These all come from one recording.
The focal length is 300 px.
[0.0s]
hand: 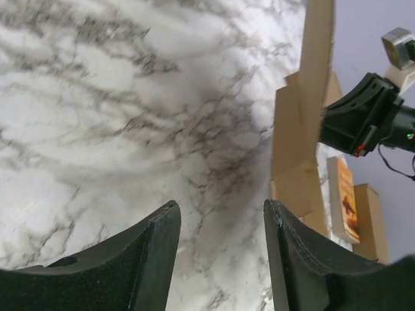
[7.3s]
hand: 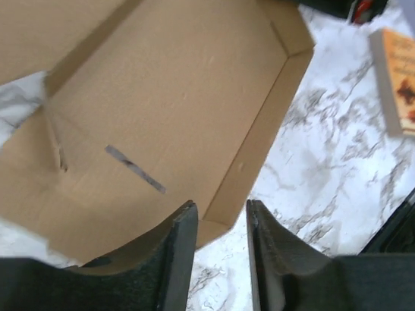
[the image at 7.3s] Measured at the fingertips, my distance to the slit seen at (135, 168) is 7.3 centimeters.
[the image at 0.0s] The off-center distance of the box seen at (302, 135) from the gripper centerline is 6.0 centimeters to the right.
